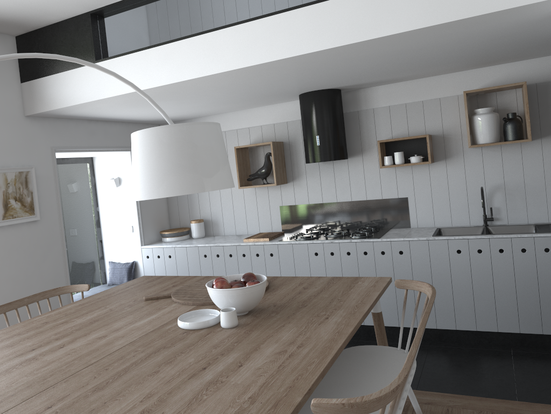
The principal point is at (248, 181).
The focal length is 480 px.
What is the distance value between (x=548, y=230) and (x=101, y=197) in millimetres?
4489

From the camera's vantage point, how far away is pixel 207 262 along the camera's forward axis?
4980 millimetres

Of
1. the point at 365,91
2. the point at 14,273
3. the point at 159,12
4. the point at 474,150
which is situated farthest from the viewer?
the point at 365,91

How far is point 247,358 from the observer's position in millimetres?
1821

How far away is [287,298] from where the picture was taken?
260cm

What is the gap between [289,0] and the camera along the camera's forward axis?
3.07m

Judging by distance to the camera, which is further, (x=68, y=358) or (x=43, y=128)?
(x=43, y=128)

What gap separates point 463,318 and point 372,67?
2.16 m

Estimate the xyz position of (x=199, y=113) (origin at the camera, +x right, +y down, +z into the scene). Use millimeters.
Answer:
(-532, -747, 5232)

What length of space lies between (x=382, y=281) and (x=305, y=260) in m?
1.76

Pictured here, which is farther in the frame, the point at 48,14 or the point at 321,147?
the point at 321,147

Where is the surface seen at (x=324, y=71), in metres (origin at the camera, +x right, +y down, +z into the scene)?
(0.57, -0.83, 3.60)

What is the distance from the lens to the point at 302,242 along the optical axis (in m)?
4.49

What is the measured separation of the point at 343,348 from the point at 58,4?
3.13 meters

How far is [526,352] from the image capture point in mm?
3630

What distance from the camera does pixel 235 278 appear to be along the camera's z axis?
2571 mm

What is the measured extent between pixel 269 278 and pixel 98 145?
2.66m

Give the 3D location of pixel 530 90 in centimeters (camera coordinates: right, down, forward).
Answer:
(241, -77, 406)

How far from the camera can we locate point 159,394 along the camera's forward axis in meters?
1.59

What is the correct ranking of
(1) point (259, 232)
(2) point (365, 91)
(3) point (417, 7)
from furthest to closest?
1. (1) point (259, 232)
2. (2) point (365, 91)
3. (3) point (417, 7)

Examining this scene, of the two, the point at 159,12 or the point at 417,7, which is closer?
the point at 417,7

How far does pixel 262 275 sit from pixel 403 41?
1.67m

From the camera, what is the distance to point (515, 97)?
4114 millimetres
